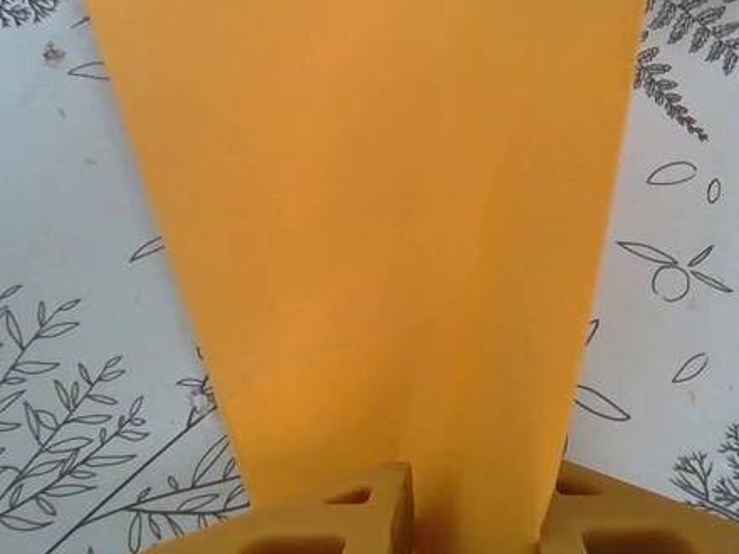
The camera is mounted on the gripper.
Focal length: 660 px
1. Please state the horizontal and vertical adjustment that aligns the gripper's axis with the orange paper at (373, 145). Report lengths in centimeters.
You'd move 1.5 centimeters to the left and 3.9 centimeters up.
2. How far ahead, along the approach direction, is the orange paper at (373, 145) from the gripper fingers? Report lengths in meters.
About 0.040 meters.
